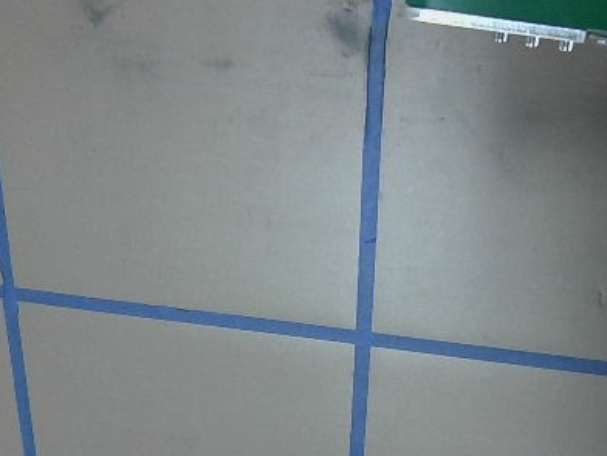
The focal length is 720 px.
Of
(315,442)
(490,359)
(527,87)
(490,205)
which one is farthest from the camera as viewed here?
(315,442)

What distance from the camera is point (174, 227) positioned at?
1.499 feet

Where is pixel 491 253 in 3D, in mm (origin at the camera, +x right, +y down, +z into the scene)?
(110, 15, 409)

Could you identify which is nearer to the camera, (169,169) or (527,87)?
(527,87)

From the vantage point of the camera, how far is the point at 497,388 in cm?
43.3

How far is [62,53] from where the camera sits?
1.447ft

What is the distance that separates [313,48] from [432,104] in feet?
0.24

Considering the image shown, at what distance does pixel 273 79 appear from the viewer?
1.352 ft

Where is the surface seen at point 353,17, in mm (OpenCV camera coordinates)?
(27, -113, 390)

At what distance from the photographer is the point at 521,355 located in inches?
16.65

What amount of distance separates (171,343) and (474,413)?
0.20 m

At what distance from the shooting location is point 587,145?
377 millimetres

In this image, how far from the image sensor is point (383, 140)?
1.332ft

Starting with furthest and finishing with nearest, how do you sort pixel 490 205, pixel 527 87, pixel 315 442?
pixel 315 442 > pixel 490 205 > pixel 527 87

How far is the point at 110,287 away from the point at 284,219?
13.0cm

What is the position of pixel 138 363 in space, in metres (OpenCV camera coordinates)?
(-0.110, 0.092, 0.495)

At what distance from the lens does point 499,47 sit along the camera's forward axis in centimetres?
37.4

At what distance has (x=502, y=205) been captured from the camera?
1.308 feet

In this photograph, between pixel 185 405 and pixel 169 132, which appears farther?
pixel 185 405

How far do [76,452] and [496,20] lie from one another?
42.0 cm

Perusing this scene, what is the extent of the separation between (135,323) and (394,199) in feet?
0.64

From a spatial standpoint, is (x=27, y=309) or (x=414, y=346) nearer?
(x=414, y=346)

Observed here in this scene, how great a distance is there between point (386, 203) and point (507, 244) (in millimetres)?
74
